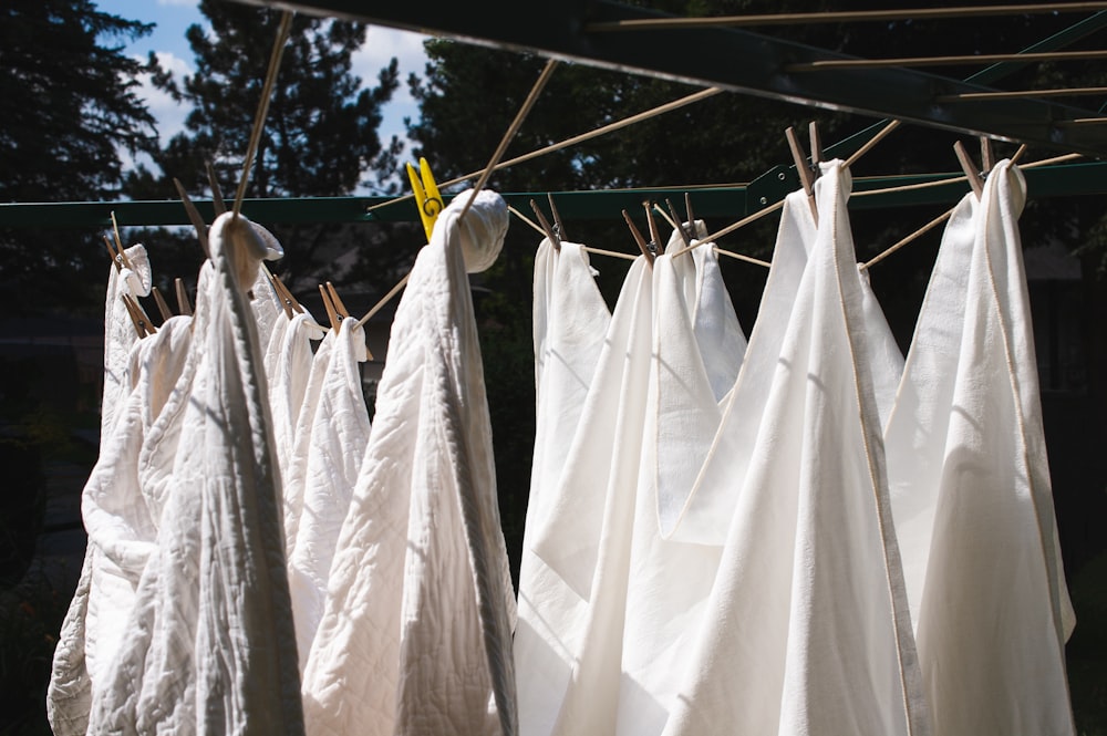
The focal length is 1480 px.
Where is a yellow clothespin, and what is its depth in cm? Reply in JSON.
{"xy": [425, 195], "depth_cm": 115.6}
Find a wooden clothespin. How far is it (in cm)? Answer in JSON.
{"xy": [803, 169], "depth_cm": 109.7}
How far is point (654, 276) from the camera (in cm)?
133.6
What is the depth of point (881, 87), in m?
0.974
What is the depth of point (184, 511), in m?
0.995
